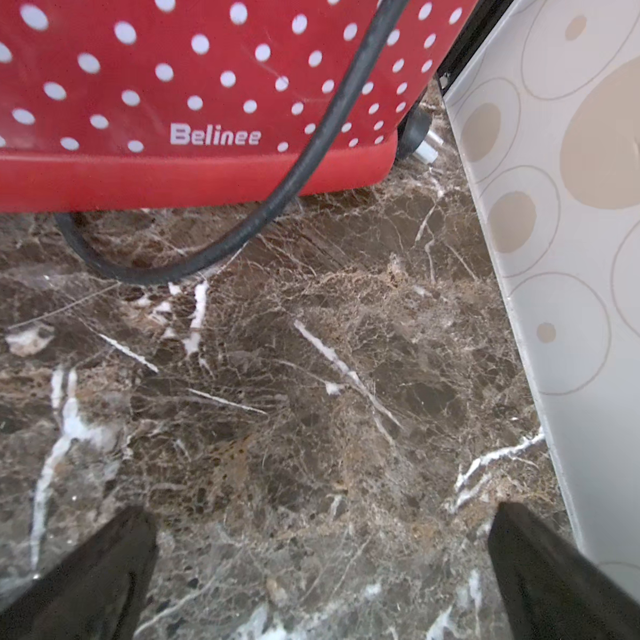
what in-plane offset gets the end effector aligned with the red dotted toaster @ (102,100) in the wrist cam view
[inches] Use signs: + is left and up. [3.4, 3.8]
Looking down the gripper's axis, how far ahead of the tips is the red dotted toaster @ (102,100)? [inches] 3.7
